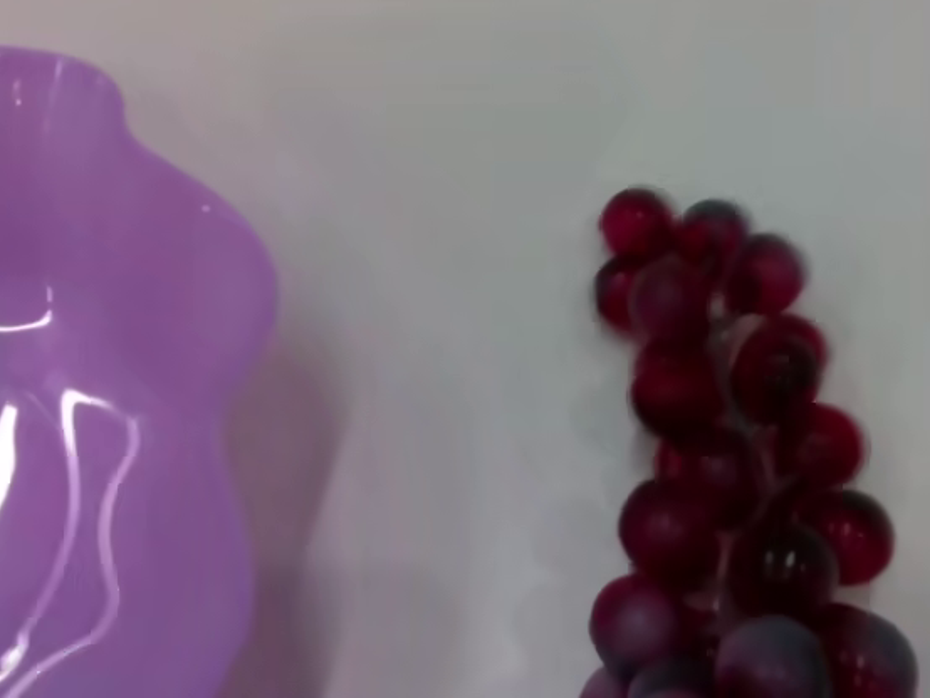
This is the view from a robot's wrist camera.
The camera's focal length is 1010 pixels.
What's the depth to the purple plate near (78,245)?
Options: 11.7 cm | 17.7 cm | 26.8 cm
26.8 cm

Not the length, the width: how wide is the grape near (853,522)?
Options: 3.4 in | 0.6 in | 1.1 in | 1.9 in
0.6 in

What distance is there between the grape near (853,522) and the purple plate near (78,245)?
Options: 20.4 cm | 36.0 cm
20.4 cm

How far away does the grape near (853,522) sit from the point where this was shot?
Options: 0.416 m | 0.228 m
0.228 m

